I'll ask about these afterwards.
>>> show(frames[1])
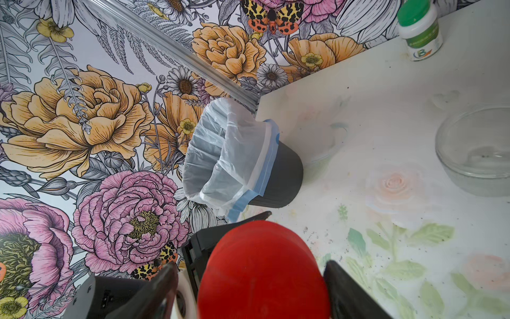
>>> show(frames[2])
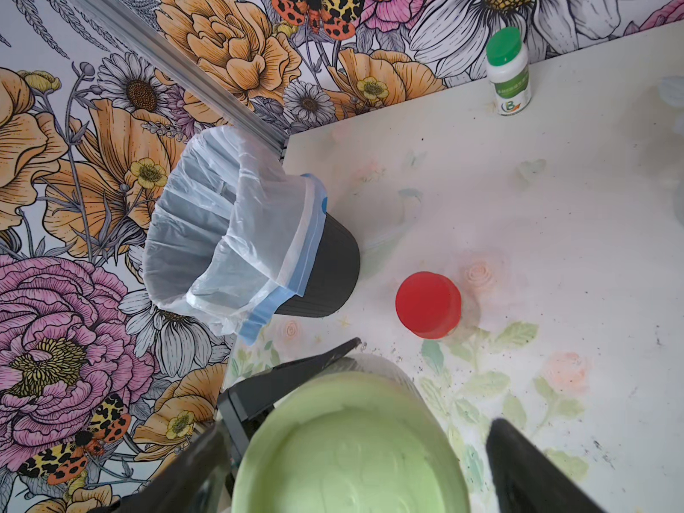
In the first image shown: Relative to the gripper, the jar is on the right.
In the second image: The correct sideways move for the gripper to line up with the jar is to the right.
